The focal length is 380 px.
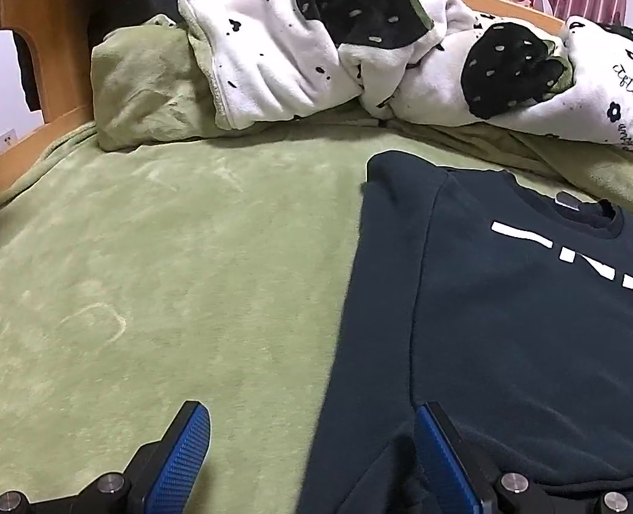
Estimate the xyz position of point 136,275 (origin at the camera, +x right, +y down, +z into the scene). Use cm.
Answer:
(-12.9, 1.0, 24.8)

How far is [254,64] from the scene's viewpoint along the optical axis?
387 millimetres

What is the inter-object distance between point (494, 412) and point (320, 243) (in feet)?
0.562

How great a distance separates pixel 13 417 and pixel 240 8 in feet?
1.577

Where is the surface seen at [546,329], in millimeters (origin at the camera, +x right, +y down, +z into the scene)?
(148, 41, 207)

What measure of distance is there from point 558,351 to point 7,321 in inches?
14.90

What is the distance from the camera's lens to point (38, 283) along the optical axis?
0.785ft

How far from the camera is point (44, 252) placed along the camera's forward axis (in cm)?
27.0

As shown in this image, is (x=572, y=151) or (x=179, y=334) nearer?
(x=179, y=334)

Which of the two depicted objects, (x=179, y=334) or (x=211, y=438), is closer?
(x=211, y=438)

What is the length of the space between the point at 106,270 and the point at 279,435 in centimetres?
18.5

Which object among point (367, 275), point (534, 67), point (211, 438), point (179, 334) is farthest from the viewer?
point (534, 67)

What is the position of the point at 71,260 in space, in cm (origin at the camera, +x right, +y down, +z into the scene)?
(-19.9, -0.4, 26.2)

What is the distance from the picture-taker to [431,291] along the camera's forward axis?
0.216 metres

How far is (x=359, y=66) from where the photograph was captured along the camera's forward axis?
15.63 inches

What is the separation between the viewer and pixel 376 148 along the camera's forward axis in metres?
0.442

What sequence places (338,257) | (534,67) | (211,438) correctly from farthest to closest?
(534,67) → (338,257) → (211,438)

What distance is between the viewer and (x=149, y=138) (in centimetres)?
43.9

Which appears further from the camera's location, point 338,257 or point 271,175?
point 271,175

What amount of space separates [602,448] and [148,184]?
1.418 feet

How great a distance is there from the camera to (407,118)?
481 millimetres

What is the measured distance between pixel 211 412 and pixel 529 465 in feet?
0.513

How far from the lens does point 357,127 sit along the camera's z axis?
50.1 cm
